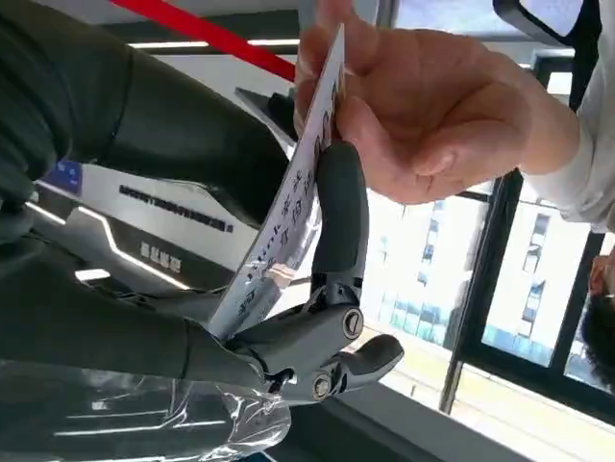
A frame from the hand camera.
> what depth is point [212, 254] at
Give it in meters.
3.557
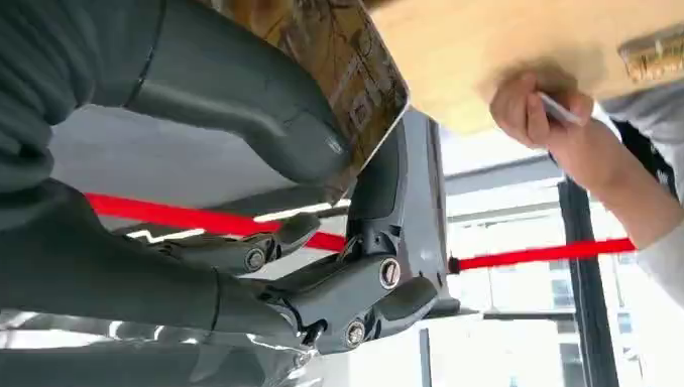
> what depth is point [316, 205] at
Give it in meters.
3.417
